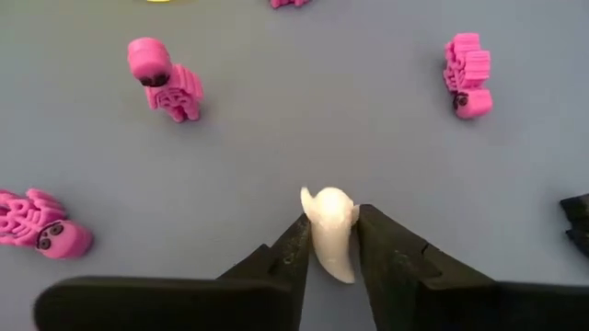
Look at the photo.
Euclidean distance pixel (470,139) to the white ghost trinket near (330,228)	7.8 cm.
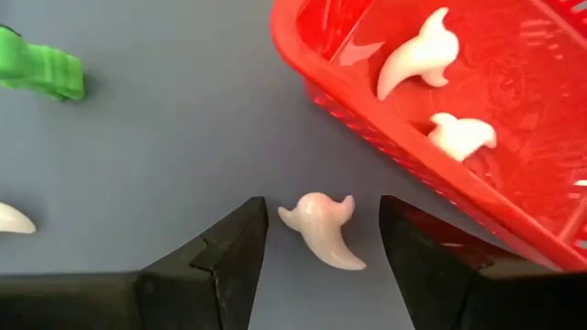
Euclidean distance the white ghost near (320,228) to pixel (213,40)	7.6 cm.
